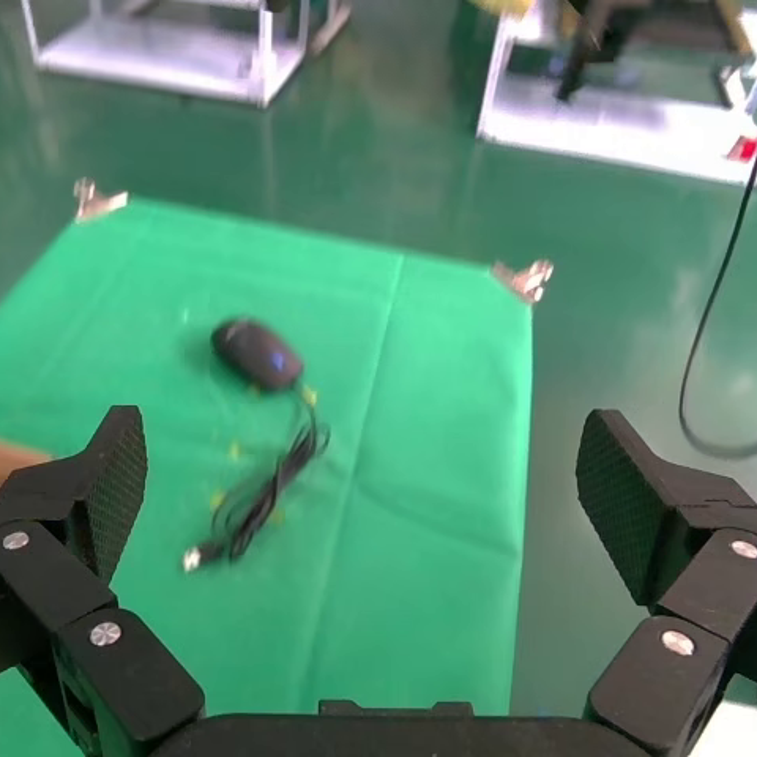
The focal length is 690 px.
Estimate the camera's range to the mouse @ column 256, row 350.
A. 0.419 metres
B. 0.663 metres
B

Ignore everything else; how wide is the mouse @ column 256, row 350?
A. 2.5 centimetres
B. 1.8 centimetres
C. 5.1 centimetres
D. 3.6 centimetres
C

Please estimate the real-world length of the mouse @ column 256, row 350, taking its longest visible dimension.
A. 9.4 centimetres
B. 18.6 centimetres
A

